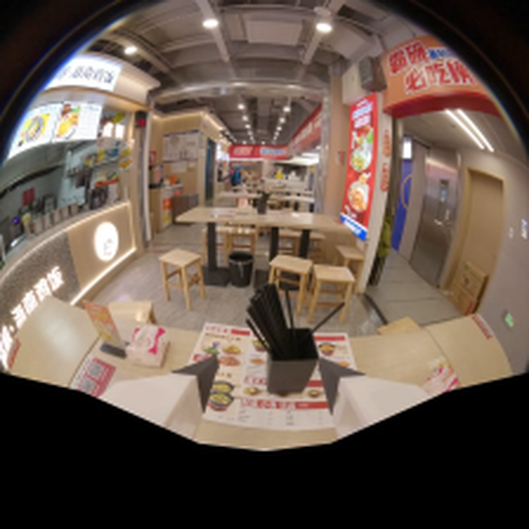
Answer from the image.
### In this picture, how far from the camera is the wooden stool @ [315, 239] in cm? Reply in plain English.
The distance from the camera to the wooden stool @ [315, 239] comes out to 255.2 centimetres.

